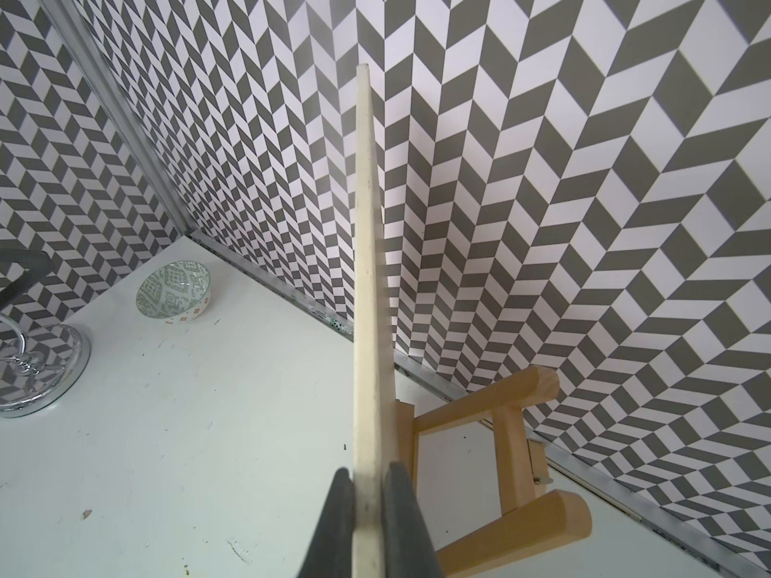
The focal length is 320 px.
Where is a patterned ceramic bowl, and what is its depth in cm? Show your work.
Pixel: (171, 297)
Endpoints: (138, 291), (209, 291)
Apparent size = 209 − 138 = 71 px
Actual size ≈ 13.0 cm
Depth = focal length × actual size / apparent size = 320 × 13.0 / 71 = 58.6 cm
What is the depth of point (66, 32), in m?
0.457
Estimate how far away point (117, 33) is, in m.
0.421
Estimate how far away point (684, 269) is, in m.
0.218
